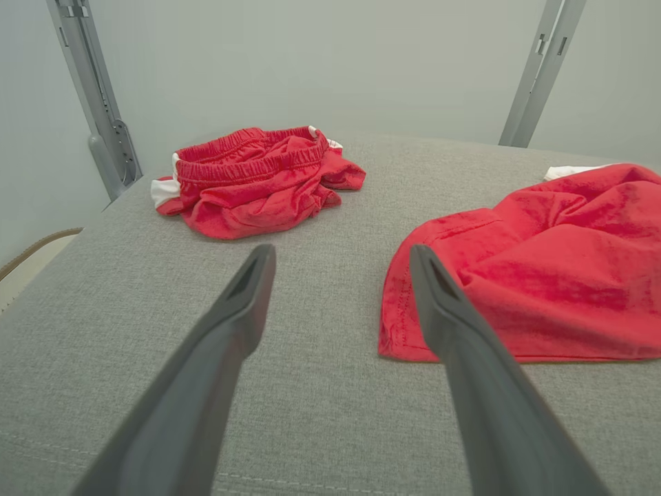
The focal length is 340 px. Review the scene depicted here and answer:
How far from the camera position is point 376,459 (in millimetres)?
195

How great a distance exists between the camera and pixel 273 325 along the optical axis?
24.1cm

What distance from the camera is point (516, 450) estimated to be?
5.6 centimetres

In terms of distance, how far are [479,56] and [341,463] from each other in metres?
0.796

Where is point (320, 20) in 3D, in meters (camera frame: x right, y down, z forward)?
(-0.021, -0.477, 0.681)

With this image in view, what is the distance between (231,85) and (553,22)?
706mm

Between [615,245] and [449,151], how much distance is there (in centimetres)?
25.9

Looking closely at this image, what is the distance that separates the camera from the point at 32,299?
0.868 feet

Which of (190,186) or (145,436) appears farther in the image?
(190,186)

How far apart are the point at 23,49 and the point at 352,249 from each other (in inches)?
27.64

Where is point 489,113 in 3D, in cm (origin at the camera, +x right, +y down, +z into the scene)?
(37.1, -31.5, 76.8)

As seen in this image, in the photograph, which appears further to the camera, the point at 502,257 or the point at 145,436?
the point at 502,257

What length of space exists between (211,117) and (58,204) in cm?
39.0

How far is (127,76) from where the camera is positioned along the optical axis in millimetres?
792

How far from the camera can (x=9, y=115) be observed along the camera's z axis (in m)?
0.534

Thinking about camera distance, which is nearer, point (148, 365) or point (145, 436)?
point (145, 436)

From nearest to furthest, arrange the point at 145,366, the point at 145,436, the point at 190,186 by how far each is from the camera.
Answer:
1. the point at 145,436
2. the point at 145,366
3. the point at 190,186

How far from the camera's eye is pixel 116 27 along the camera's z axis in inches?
28.37

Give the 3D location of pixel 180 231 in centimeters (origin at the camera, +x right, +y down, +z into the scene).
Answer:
(-13.9, -1.6, 31.2)

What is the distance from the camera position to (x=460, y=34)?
2.210 feet

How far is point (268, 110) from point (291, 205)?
1.977ft

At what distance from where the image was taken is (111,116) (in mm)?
811

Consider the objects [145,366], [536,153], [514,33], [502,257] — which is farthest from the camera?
[514,33]
